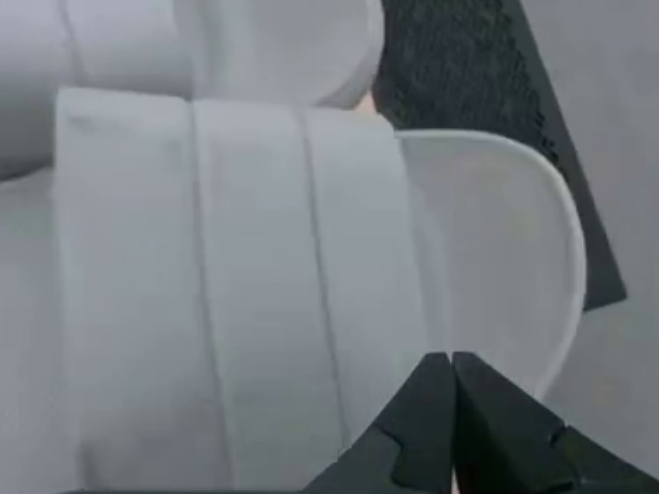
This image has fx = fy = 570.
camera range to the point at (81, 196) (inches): 4.5
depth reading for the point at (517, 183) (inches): 8.6
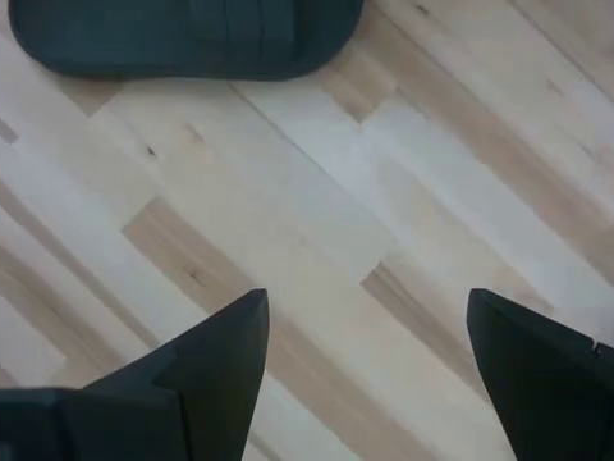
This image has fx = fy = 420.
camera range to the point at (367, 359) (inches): 11.7
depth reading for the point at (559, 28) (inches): 12.5
